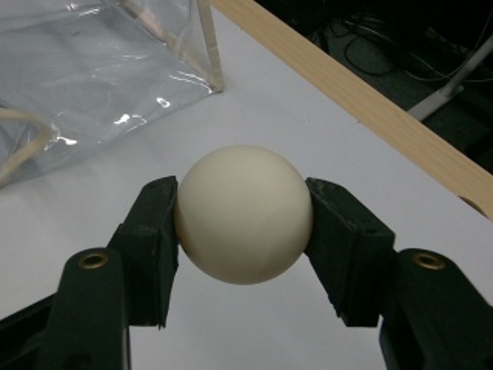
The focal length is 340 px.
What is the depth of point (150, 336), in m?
0.229
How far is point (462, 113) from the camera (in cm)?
138.8
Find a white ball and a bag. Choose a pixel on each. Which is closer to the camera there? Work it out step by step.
White ball: at (244, 213), depth ≈ 8.0 cm
Bag: at (42, 74), depth ≈ 35.0 cm
Depths: 8.0 < 35.0
Closer to the camera: white ball
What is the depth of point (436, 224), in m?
0.311
